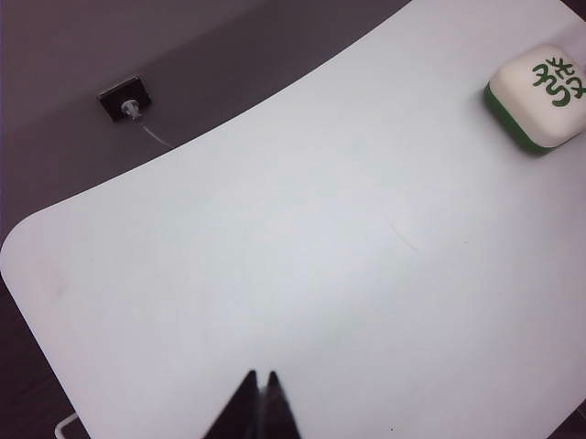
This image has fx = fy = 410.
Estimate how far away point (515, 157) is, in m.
0.467
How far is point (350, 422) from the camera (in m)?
0.372
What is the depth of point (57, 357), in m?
0.379
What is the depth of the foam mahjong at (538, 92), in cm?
43.5
